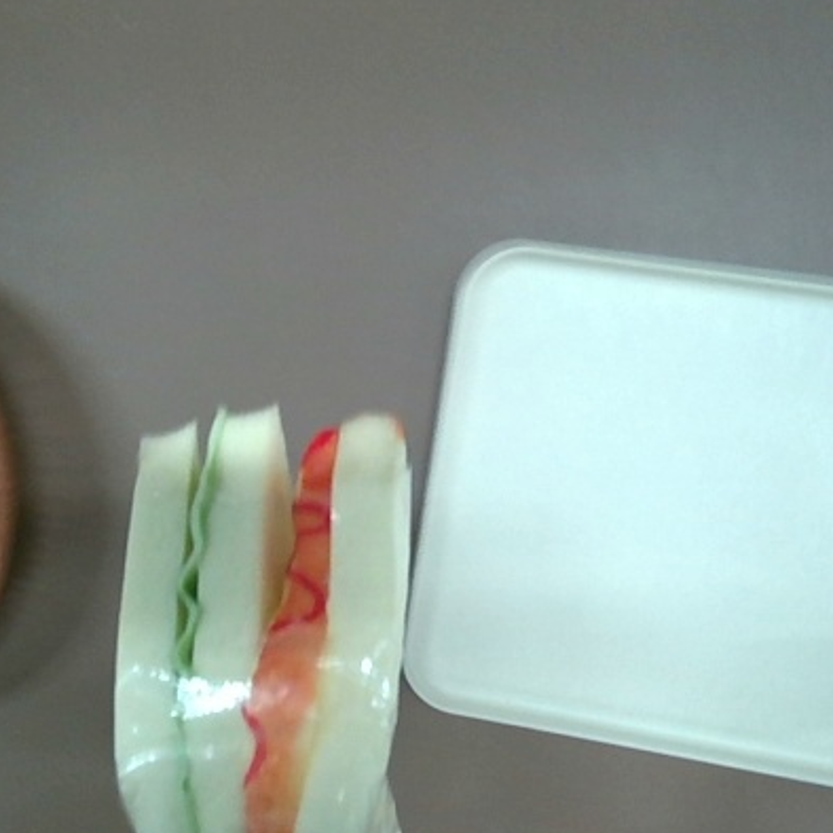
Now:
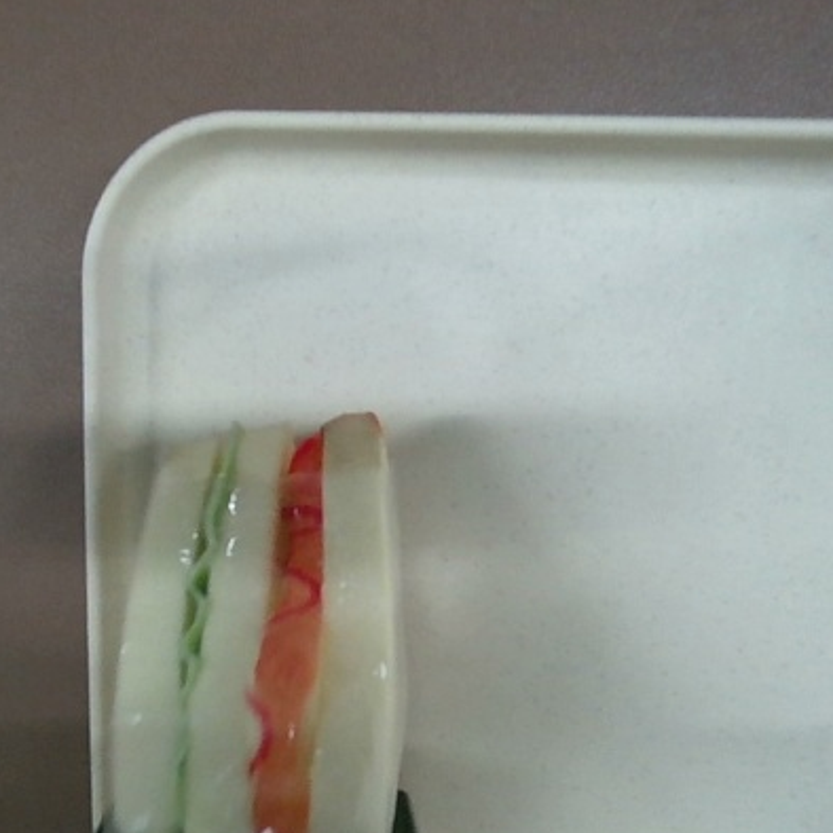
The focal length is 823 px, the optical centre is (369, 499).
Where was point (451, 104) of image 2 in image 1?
[609, 255]
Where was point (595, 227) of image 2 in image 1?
[663, 309]
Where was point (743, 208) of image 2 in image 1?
[722, 307]
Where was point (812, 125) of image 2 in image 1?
[751, 279]
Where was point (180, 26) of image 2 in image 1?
[499, 211]
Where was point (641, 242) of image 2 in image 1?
[681, 317]
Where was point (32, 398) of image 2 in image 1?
[408, 359]
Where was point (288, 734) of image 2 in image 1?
moved
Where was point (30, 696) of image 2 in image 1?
hidden
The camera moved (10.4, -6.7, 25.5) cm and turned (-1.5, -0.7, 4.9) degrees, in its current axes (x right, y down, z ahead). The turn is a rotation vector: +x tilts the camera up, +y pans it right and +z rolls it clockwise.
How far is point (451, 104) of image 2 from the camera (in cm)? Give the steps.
In image 1: (609, 255)
Lens distortion: small
Without the rotation = (609, 255) rotated by (1.5, 0.7, -4.9) degrees = (599, 210)
Shift in x = 599 − 451 = 148 px
Pixels from centre = 599 − 369 = 230 px
Depth = (focal length × move right − pixels from centre × move ahead) / shift = (823 × 10.4 − 230 × 25.5) / 148 = (8559.2 − 5865) / 148 = 2694.2 / 148 = 18.2 cm
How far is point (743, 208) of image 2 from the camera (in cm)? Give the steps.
In image 1: (722, 307)
Lens distortion: small
Without the rotation = (722, 307) rotated by (1.5, 0.7, -4.9) degrees = (718, 253)
Shift in y = 253 − 208 = 45 px
Pixels from centre = 253 − 499 = -246 px
Depth = (focal length × move down − pixels from centre × move ahead) / shift = (823 × (-6.7) − (-246) × 25.5) / 45 = (-5514.1 − (-6273)) / 45 = 758.9 / 45 = 16.9 cm
